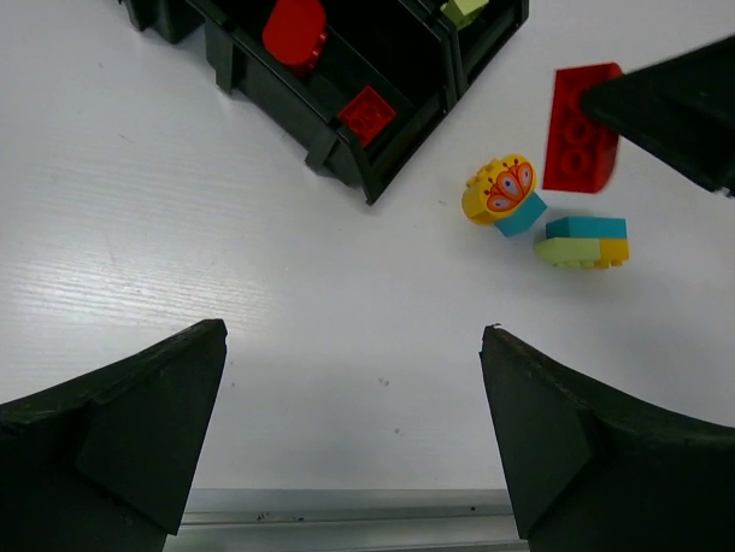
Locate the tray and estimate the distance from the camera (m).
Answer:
(370, 182), 0.345 m

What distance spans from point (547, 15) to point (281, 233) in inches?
13.93

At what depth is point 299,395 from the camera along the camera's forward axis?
0.358m

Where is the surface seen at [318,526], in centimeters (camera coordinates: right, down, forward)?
(-3.7, 19.0, 35.4)

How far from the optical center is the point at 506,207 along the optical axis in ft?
1.292

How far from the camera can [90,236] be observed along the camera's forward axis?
0.332 m

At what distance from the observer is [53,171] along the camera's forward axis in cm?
33.0

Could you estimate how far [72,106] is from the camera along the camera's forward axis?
33.9 centimetres

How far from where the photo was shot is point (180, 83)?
0.363 meters

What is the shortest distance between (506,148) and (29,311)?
0.403 m

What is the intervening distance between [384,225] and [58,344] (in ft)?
0.828

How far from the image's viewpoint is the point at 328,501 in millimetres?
356

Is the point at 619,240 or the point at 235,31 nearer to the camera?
the point at 235,31

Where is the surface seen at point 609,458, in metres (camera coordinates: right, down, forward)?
(0.036, 0.027, 0.069)

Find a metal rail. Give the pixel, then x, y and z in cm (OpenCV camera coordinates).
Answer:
(347, 523), at (-1.5, 19.1, 36.0)

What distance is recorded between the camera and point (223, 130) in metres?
0.367

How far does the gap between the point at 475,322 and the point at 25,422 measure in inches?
14.47

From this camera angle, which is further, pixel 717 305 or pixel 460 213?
pixel 717 305

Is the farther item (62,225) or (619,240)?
(619,240)
